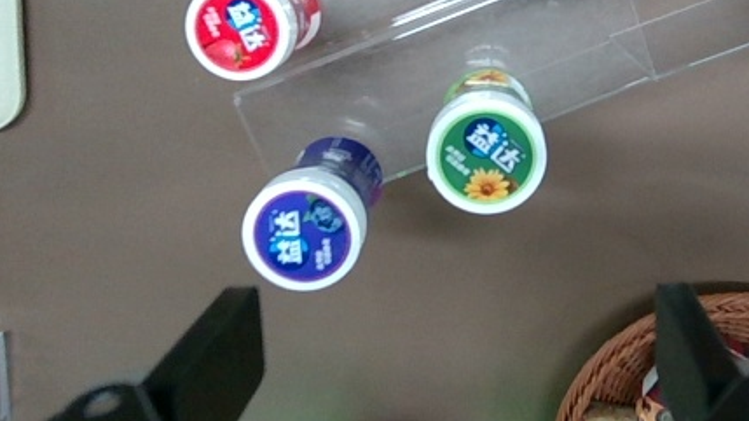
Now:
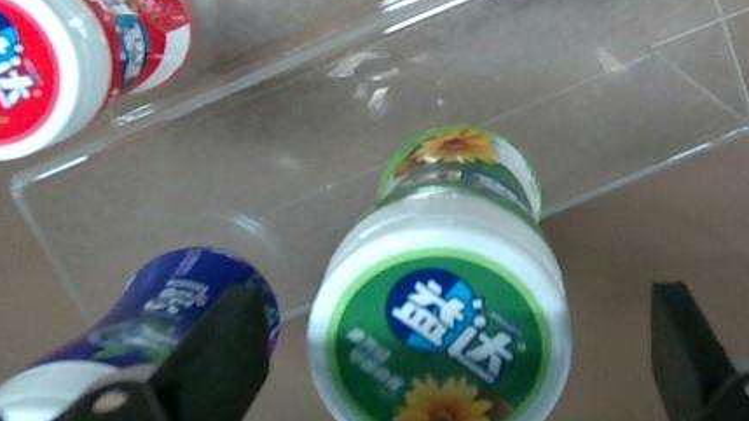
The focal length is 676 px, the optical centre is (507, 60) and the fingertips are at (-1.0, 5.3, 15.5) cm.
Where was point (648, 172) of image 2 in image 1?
[592, 101]
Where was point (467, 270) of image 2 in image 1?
[500, 119]
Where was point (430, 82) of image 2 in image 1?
[473, 46]
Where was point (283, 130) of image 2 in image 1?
[388, 71]
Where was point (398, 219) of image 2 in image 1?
[468, 98]
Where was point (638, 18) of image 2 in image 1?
[589, 13]
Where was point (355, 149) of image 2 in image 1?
[428, 83]
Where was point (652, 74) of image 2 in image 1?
[595, 44]
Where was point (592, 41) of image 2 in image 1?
[563, 25]
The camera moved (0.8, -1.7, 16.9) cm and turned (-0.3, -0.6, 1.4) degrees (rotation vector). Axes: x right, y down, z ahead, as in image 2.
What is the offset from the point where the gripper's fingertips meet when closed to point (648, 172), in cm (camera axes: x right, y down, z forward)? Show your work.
Match in image 1: (592, 101)
Lens distortion: small
Without the rotation = (592, 101) rotated by (0.3, 0.6, -1.4) degrees = (600, 95)
Shift in y = 95 - 172 = -77 px
Pixels from centre = 95 - 60 = 35 px
Depth = (focal length * move down - pixels from centre * move ahead) / shift = (676 * (-1.7) - 35 * 16.9) / (-77) = (-1149.2 - 591.5) / (-77) = -1740.7 / (-77) = 22.6 cm
Right of the camera = (x - centre x) * depth / focal length = (648 - 507) * 22.6 / 676 = 4.7 cm
Down from the camera = (y - centre y) * depth / focal length = (172 - 60) * 22.6 / 676 = 3.7 cm
Offset = (right, down, depth) - fingertips = (4.7, 3.7, 22.6) - (-1.0, 5.3, 15.5) = (5.7, -1.6, 7.1) cm
Would the fingertips close on that exact spot? no
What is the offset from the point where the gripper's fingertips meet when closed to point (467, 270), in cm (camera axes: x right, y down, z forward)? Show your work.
Match in image 1: (500, 119)
Lens distortion: small
Without the rotation = (500, 119) rotated by (0.3, 0.6, -1.4) degrees = (508, 115)
Shift in y = 115 - 270 = -155 px
Pixels from centre = 115 - 60 = 55 px
Depth = (focal length * move down - pixels from centre * move ahead) / shift = (676 * (-1.7) - 55 * 16.9) / (-155) = (-1149.2 - 929.5) / (-155) = -2078.7 / (-155) = 13.4 cm
Right of the camera = (x - centre x) * depth / focal length = (467 - 507) * 13.4 / 676 = -0.8 cm
Down from the camera = (y - centre y) * depth / focal length = (270 - 60) * 13.4 / 676 = 4.2 cm
Offset = (right, down, depth) - fingertips = (-0.8, 4.2, 13.4) - (-1.0, 5.3, 15.5) = (0.2, -1.1, -2.1) cm
Would the fingertips close on that exact spot? maybe
